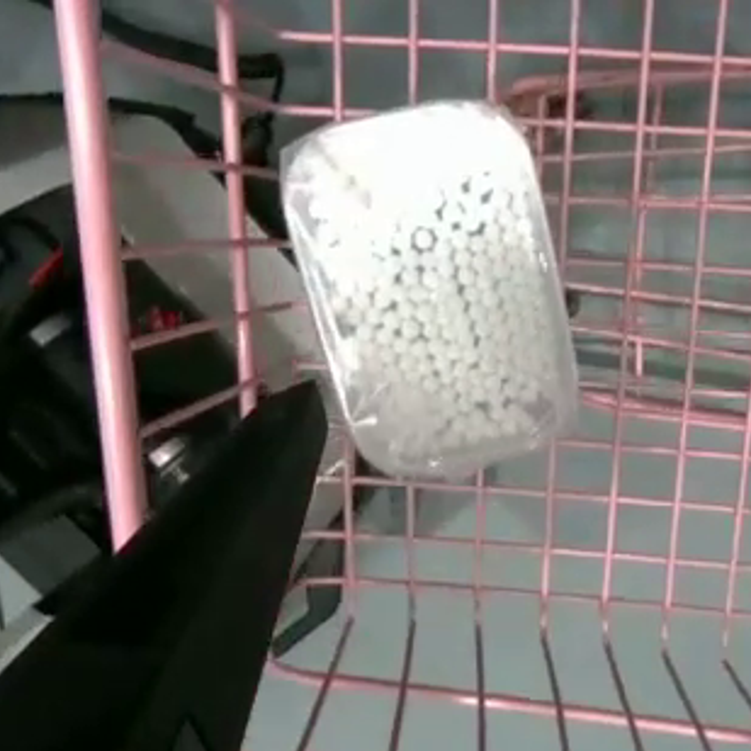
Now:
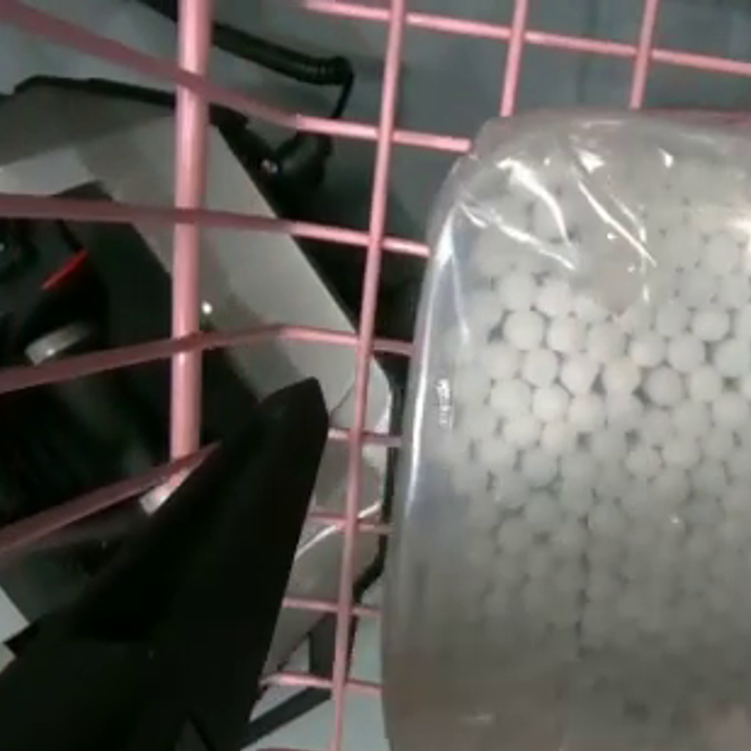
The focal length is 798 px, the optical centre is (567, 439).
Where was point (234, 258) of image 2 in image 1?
[199, 240]
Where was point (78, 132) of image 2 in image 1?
[44, 142]
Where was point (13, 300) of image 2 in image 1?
[0, 299]
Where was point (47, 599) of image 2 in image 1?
[55, 572]
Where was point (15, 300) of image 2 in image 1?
[2, 298]
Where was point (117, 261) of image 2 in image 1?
hidden
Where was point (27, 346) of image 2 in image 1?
[22, 338]
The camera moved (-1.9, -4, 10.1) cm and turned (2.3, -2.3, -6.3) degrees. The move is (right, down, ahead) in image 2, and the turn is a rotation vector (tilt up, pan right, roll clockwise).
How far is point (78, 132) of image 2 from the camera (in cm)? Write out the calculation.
In image 1: (44, 142)
Lens distortion: small
Corrected for the turn = (44, 142) rotated by (-2.3, 2.3, 6.3) degrees = (128, 133)
Parallax in x = 128 - 78 = 50 px
Pixels from centre = 128 - 567 = -439 px
Depth = (focal length * move right - pixels from centre * move ahead) / parallax = (798 * (-1.9) - (-439) * 10.1) / 50 = (-1516.2 - (-4433.9)) / 50 = 2917.7 / 50 = 58.4 cm
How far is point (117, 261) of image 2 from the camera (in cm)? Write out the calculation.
In image 1: hidden, so can't triangulate
Estimated depth ~ 62.6 cm
